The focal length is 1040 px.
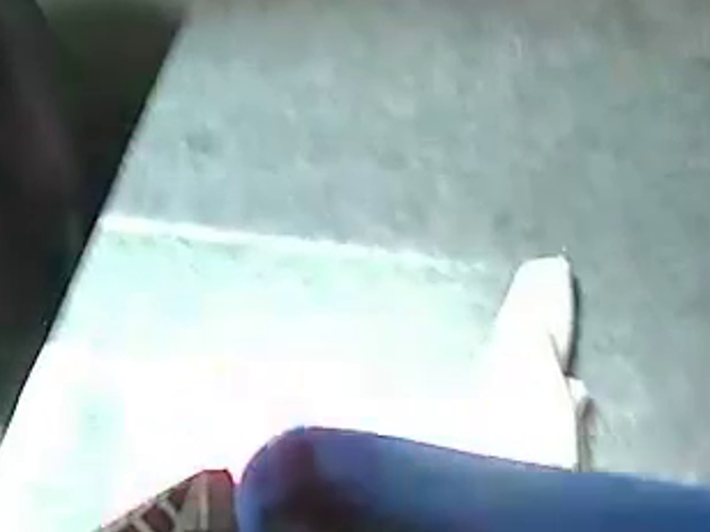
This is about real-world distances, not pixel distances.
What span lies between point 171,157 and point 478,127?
0.164 metres

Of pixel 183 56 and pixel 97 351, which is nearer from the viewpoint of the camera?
pixel 97 351

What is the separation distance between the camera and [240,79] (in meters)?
0.533

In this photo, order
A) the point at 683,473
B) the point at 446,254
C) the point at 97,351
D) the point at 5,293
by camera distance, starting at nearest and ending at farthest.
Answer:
the point at 683,473 < the point at 446,254 < the point at 97,351 < the point at 5,293

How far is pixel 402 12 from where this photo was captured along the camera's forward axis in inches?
19.86

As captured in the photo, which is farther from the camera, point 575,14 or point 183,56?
point 183,56

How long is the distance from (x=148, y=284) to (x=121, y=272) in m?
0.020

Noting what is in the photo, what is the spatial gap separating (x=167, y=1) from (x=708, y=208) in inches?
17.79

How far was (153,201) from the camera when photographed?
51.9 cm

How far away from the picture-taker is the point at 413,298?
16.86 inches

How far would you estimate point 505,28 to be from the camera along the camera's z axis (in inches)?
18.60

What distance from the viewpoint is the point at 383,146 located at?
18.58 inches

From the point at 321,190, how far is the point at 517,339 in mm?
130

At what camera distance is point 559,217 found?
417mm

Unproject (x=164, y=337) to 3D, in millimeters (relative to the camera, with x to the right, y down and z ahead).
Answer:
(-88, 33, 476)

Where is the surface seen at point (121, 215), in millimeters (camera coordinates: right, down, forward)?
(-119, -26, 526)

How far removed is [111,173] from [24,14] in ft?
0.308

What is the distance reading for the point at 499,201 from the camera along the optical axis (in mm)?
432

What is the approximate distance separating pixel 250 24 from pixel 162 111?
6.4cm

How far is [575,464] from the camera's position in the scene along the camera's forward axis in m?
0.363

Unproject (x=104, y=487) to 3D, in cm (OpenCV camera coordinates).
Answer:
(-11.0, 9.8, 44.9)

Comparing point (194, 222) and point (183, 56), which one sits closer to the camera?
point (194, 222)

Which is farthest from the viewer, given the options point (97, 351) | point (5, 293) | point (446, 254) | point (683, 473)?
point (5, 293)
